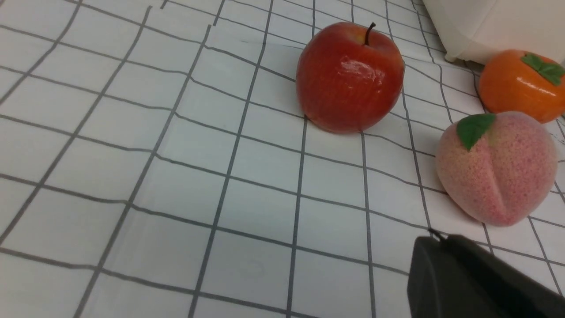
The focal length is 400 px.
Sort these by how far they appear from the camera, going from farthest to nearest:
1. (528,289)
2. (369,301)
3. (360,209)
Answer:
(360,209), (369,301), (528,289)

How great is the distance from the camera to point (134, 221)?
0.21 m

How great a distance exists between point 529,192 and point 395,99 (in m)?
0.10

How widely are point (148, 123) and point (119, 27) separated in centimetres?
10.5

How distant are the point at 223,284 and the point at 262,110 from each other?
0.462 feet

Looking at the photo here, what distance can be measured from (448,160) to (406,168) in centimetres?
4.0

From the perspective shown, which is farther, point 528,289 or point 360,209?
point 360,209

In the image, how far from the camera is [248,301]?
0.651 feet

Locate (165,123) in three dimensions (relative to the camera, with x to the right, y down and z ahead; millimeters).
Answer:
(-78, -26, 261)

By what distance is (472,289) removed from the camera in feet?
0.29

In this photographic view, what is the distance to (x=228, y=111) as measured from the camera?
28.6cm

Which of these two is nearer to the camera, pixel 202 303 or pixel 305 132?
pixel 202 303

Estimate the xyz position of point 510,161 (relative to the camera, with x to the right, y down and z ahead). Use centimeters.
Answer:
(13.9, -0.2, 24.8)

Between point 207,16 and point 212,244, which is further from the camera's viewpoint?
point 207,16

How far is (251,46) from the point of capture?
0.35m

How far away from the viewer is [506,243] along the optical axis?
0.28 metres

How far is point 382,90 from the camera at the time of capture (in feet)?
0.88

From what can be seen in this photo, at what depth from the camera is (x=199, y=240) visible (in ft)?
0.70

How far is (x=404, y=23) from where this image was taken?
0.49m

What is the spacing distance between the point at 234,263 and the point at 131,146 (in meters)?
0.10

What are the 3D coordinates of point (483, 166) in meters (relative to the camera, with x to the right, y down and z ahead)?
(0.126, 0.002, 0.254)

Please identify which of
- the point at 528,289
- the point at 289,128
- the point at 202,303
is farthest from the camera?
the point at 289,128

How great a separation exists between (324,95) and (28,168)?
7.03 inches
